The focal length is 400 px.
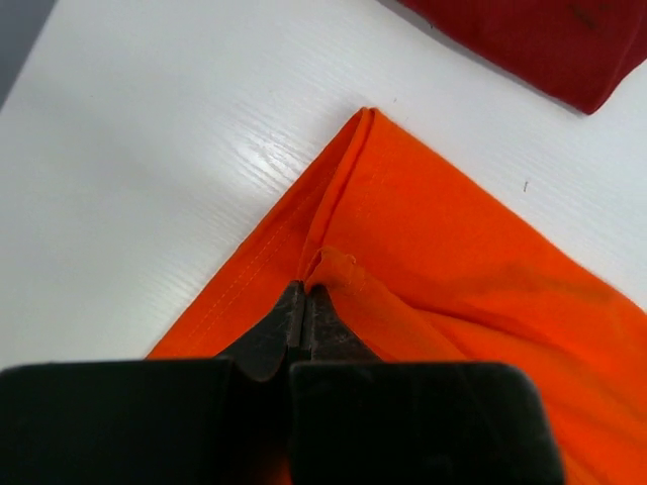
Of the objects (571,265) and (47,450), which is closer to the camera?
(47,450)

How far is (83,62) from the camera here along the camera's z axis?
0.215 metres

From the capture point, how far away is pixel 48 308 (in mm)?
229

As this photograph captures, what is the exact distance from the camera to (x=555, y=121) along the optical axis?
229 mm

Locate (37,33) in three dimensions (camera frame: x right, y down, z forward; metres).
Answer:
(-0.157, -0.117, 0.214)

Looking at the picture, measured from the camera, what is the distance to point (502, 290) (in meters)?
0.224

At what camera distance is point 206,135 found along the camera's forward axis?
22.2 centimetres

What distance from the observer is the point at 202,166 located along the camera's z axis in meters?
0.223

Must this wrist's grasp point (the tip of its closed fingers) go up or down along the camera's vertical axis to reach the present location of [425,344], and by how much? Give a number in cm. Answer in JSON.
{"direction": "down", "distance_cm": 3.3}

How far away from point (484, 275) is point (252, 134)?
153mm

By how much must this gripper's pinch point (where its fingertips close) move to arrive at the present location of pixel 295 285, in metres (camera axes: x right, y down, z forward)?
(-0.005, -0.003, -0.009)

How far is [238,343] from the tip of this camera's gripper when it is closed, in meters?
0.061

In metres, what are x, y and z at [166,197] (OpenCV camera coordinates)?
(-0.091, -0.029, 0.224)

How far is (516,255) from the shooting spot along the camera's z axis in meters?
0.225

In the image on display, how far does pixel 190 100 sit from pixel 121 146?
0.047m

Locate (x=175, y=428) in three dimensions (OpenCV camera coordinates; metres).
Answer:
(-0.012, 0.014, 0.031)

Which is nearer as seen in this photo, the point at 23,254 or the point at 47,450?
the point at 47,450

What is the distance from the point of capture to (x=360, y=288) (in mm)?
192

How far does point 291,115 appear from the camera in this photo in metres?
0.222

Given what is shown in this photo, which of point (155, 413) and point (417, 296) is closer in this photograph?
point (155, 413)

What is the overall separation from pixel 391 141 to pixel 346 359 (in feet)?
0.548

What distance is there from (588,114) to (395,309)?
0.522 ft

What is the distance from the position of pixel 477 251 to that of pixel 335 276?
9.3 cm

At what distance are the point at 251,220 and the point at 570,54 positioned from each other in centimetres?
19.5

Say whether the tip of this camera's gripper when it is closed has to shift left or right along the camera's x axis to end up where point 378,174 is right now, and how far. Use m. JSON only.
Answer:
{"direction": "right", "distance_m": 0.035}
